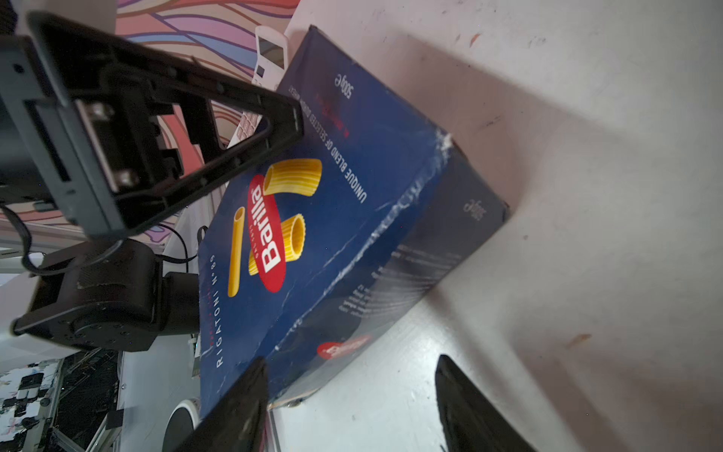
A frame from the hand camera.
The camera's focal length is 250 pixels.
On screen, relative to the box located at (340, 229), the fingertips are lower.
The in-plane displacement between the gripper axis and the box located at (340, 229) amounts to 1 mm left and 40 mm up.
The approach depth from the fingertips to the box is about 28 mm.
